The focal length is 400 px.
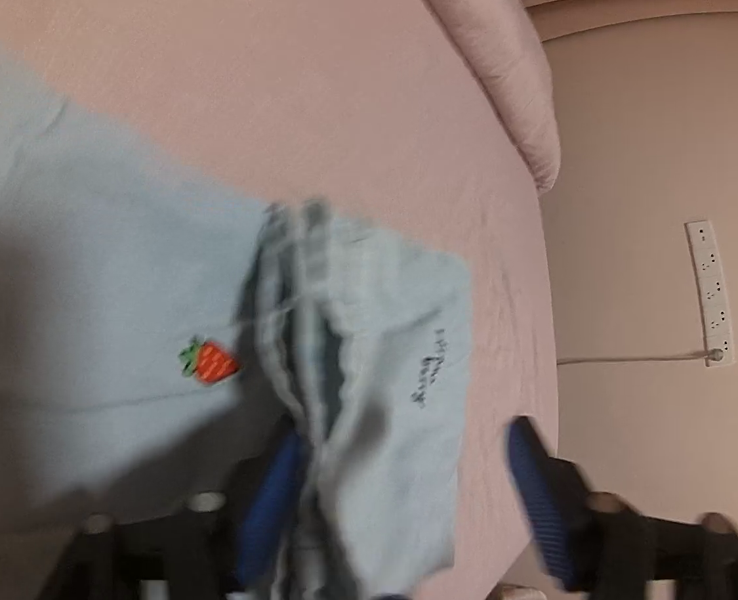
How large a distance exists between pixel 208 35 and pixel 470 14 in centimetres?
38.1

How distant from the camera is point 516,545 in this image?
1.262 ft

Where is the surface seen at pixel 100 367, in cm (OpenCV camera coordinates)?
(-7.2, 1.7, 9.0)

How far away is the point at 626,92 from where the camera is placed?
1024 millimetres

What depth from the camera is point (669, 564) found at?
0.05 meters

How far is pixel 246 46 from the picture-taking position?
153 mm

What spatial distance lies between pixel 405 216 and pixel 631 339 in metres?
1.00

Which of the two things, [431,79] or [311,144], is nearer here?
[311,144]

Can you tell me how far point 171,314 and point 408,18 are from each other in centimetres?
35.7

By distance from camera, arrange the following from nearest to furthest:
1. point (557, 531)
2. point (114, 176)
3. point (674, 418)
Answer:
point (557, 531)
point (114, 176)
point (674, 418)

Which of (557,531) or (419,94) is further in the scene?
(419,94)

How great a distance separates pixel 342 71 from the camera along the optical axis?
8.65 inches

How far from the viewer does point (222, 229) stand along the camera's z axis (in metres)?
0.13

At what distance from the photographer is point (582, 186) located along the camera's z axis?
107.9 centimetres

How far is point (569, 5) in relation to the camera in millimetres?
1018

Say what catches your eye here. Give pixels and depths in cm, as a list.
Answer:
- power strip (710, 293): 84.0 cm
- rolled duvet (478, 24): 39.7 cm

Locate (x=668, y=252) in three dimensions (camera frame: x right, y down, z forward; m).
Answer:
(0.847, -0.151, 0.925)

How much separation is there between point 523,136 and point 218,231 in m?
0.63
